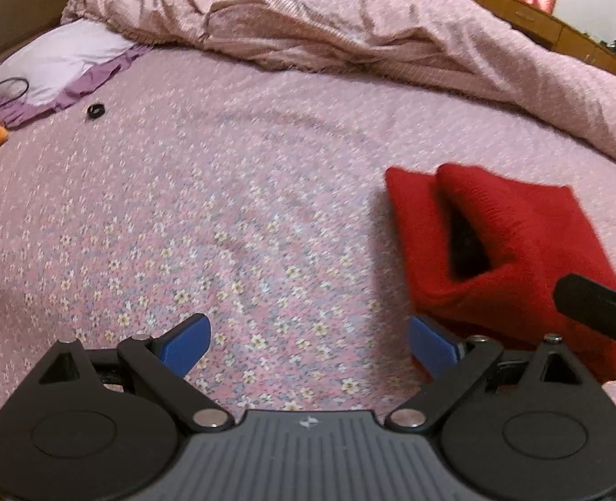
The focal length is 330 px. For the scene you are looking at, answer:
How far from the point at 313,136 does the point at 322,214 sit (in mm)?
147

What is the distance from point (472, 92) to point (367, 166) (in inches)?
15.69

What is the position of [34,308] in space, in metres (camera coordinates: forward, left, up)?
(0.216, 0.239, -0.052)

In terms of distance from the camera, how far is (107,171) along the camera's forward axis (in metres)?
0.329

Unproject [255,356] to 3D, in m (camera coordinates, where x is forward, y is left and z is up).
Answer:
(0.219, 0.036, -0.073)

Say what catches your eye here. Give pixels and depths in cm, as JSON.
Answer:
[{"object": "flowered pink bedspread", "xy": [221, 210], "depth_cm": 30.9}]

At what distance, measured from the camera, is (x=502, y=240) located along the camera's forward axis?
187mm

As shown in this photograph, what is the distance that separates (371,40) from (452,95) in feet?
0.654

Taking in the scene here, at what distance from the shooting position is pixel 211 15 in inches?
22.20

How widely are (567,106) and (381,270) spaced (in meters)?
0.653

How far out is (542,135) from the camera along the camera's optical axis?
0.544m

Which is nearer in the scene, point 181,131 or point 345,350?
point 345,350

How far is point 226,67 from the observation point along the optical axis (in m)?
0.552

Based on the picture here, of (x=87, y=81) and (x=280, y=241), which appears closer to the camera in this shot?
(x=280, y=241)

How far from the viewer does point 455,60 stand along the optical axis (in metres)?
0.520

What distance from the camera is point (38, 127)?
1.233 feet

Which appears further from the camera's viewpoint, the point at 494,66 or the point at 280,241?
the point at 494,66

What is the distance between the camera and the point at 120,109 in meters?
0.423
